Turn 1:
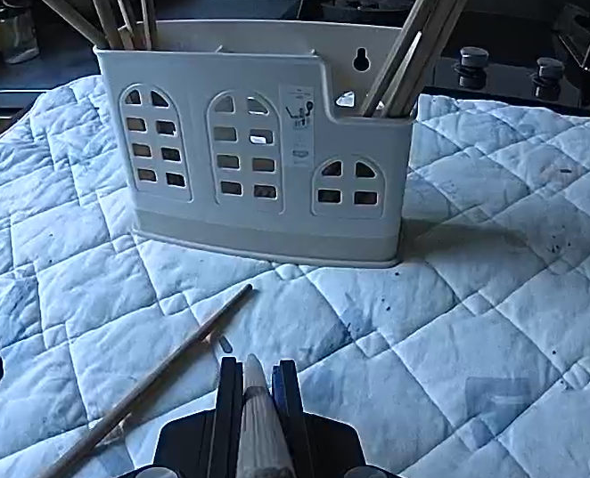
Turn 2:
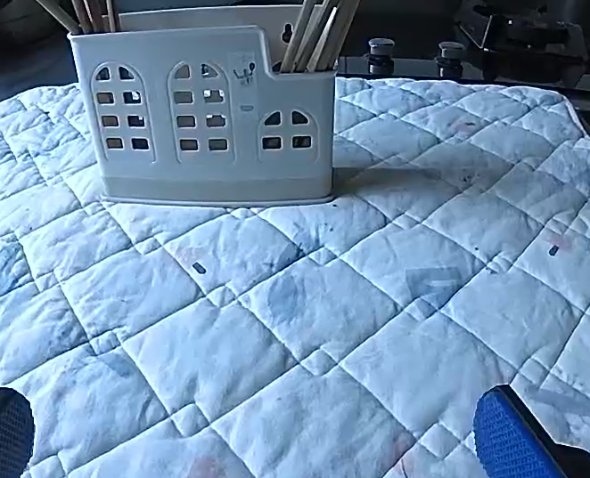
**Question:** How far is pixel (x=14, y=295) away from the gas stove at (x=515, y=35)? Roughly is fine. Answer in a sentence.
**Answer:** The distance is about 84 cm.

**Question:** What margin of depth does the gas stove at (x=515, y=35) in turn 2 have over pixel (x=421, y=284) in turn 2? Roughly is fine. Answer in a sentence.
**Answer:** The gas stove at (x=515, y=35) in turn 2 sits 48 cm further back.

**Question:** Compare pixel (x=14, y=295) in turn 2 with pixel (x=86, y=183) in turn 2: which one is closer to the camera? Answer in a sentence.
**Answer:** Pixel (x=14, y=295) in turn 2 is nearer the lens.

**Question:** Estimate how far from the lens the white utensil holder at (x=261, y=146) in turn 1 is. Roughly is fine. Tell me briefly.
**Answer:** Somewhere near 31 cm.

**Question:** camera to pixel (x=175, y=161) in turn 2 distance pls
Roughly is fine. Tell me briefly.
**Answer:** Maybe 41 cm.

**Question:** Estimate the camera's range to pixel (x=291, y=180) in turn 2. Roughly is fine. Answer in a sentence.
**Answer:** The depth is 42 cm.

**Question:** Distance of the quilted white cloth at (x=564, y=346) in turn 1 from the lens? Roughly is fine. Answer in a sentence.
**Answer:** Its depth is about 29 cm.

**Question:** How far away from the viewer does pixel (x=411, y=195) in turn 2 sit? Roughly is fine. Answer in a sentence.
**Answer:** Its depth is about 43 cm.

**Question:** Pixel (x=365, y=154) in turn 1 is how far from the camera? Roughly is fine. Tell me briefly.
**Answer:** Roughly 31 cm.

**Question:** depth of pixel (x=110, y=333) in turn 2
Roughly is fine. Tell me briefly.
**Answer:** Around 31 cm.

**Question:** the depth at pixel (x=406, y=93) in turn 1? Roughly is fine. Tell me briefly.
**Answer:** About 28 cm.

